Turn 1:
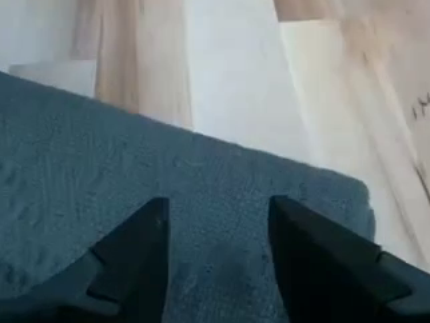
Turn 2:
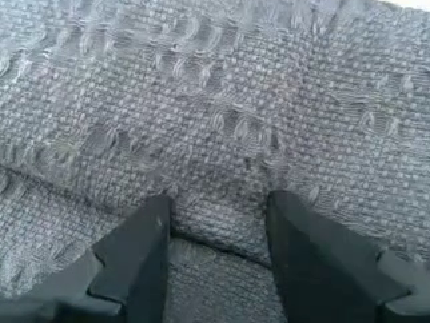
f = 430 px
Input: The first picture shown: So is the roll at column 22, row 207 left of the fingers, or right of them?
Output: Easy: left.
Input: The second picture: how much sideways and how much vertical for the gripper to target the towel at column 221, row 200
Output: About 0.2 centimeters to the left and 0.7 centimeters up.
